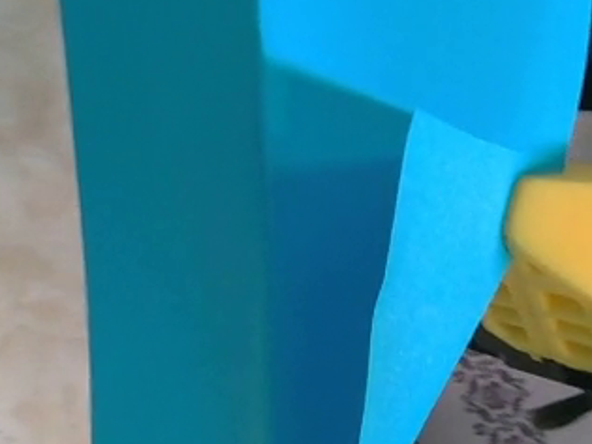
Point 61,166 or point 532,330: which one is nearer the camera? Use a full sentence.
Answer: Of point 61,166 and point 532,330, the one in front from the camera's view is point 532,330.
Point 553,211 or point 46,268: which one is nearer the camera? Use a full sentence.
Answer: Of point 553,211 and point 46,268, the one in front from the camera's view is point 553,211.
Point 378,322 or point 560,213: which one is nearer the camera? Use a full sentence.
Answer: Of point 378,322 and point 560,213, the one in front from the camera's view is point 378,322.
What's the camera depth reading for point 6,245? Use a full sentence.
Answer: Point 6,245 is at a depth of 36.1 centimetres.
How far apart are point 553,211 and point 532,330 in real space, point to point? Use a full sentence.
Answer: From point 553,211 to point 532,330 it is 4.5 centimetres.
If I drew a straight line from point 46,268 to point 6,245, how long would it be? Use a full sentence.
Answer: The vector from point 46,268 to point 6,245 has a length of 2.4 centimetres.
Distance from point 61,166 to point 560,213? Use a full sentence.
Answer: The actual distance between point 560,213 and point 61,166 is close to 32.8 centimetres.
